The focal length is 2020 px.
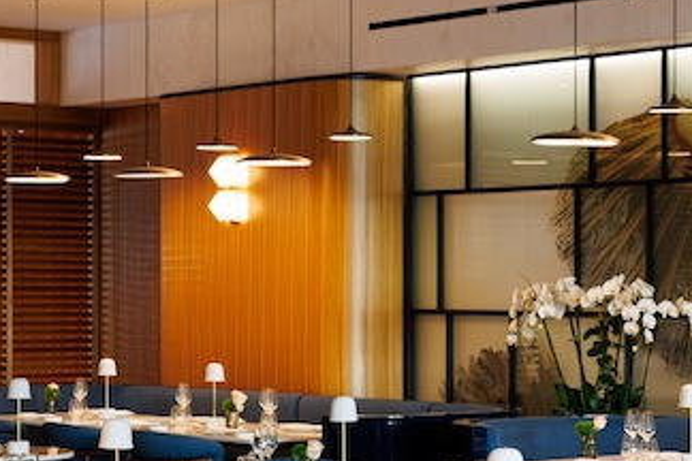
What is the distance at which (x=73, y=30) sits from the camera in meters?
17.0

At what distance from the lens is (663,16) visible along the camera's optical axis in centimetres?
1203

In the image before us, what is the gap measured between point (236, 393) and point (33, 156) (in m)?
5.69

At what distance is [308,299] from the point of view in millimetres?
14352

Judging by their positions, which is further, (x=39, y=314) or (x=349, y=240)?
(x=39, y=314)

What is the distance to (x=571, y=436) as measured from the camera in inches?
442

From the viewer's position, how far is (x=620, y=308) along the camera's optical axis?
11.9 metres

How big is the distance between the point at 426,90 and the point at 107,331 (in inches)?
170

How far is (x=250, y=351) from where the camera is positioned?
48.8 ft

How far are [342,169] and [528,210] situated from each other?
4.76 feet

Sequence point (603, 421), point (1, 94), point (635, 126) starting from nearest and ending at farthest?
point (603, 421) < point (635, 126) < point (1, 94)

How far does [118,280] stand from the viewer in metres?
17.2

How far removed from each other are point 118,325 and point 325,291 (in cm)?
338

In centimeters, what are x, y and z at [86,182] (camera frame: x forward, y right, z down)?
(1735, -223, -41)

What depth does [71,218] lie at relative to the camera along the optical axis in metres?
17.2

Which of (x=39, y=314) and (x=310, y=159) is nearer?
(x=310, y=159)

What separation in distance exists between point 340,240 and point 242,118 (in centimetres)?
142

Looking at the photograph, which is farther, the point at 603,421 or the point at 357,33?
the point at 357,33

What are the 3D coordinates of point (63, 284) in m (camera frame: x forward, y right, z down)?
(17.07, -2.39, 0.46)

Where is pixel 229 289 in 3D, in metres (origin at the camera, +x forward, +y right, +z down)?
(15.14, -0.87, 0.44)

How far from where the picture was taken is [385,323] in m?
14.3

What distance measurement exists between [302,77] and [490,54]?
6.16ft

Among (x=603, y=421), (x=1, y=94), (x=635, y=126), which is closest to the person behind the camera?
(x=603, y=421)
